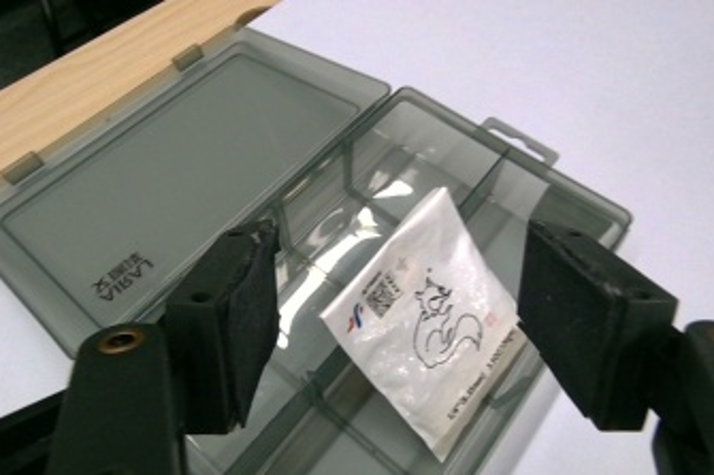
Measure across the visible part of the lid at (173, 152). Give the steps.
Actual size ~ 19.9 cm
Edge pixels: (15, 292), (293, 47)
Size in the image = sqrt((293 - 15)**2 + (292 - 47)**2) = 371 px
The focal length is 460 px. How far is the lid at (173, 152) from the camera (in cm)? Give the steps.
Depth = focal length * actual size / size in the image = 460 * 19.9 / 371 = 24.7 cm
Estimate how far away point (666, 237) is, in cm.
25.2
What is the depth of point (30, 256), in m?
0.22
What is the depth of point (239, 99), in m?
0.27
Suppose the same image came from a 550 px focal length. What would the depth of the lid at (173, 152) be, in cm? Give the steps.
Depth = focal length * actual size / size in the image = 550 * 19.9 / 371 = 29.5 cm
